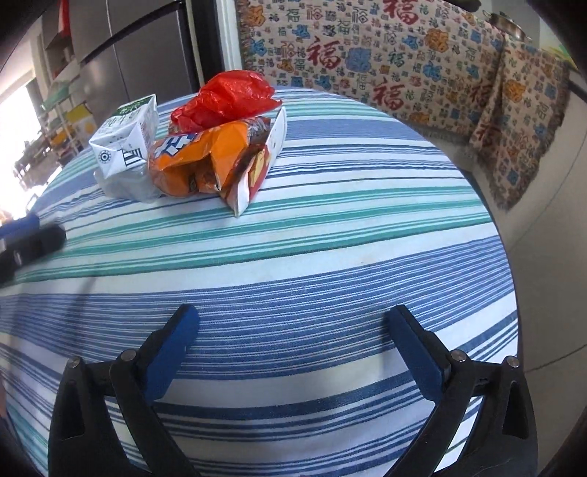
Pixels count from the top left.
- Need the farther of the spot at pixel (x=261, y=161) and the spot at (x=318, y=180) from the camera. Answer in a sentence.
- The more distant is the spot at (x=318, y=180).
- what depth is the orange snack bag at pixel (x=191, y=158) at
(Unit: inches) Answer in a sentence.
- The depth is 4.2 inches.
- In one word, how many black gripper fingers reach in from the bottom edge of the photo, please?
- Two
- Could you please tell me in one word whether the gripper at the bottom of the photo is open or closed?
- Open
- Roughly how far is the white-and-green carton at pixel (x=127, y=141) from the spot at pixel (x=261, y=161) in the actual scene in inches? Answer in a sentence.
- I'd say 4.3 inches.
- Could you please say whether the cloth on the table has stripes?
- Yes, it has stripes.
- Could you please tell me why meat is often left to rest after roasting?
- So it keeps its juices when cut.
